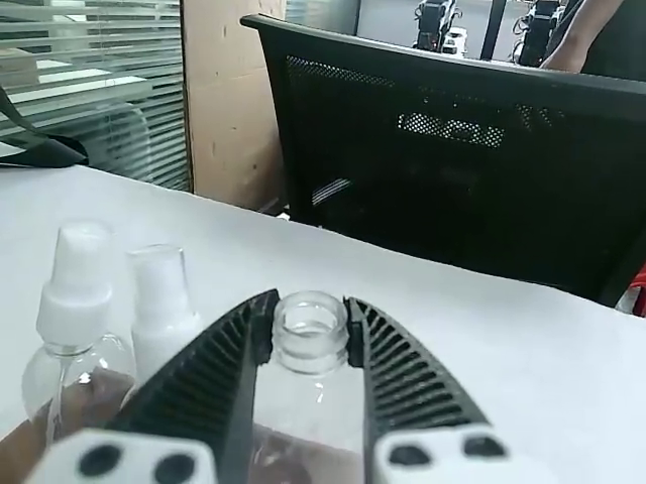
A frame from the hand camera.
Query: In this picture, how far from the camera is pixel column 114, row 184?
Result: 0.59 metres
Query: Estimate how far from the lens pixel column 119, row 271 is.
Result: 0.42 metres
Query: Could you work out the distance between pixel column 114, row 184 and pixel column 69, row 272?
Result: 0.48 metres
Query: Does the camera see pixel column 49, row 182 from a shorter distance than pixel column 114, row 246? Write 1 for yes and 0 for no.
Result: 0
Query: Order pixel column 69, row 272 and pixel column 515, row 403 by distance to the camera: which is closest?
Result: pixel column 69, row 272
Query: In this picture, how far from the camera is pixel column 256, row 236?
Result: 0.50 metres
